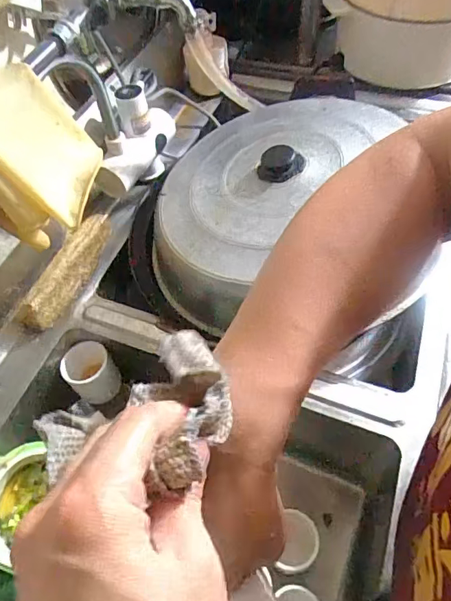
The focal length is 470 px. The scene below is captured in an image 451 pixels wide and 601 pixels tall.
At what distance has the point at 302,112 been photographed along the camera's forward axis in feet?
2.042

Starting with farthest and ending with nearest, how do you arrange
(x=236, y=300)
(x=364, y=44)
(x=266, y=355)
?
(x=364, y=44)
(x=236, y=300)
(x=266, y=355)

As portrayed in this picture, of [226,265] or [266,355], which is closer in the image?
[266,355]

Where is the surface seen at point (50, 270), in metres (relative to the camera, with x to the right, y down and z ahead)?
(-0.224, -0.038, 0.599)

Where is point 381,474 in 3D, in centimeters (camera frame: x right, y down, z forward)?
(19.9, 22.1, 63.5)

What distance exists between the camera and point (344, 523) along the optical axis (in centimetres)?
62.8

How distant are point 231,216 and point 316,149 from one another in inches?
5.21

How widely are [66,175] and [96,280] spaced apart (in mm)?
199

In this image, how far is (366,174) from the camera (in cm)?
27.5

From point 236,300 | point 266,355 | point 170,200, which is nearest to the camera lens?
point 266,355

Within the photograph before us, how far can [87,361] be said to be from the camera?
24.23 inches

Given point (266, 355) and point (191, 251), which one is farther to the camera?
point (191, 251)

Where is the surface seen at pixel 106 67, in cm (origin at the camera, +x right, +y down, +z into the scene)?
(-18.8, -36.8, 71.8)

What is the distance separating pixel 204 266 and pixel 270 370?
30.1 cm

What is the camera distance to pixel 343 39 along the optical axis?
33.13 inches

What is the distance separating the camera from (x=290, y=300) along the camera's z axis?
9.96 inches

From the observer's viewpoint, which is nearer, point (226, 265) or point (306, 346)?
point (306, 346)

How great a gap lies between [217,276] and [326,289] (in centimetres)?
27.4

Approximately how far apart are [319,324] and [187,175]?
43.1cm

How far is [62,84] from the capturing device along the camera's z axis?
0.654 meters

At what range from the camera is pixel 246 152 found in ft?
1.944

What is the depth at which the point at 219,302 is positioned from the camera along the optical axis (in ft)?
1.729

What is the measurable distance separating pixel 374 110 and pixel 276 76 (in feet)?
1.075
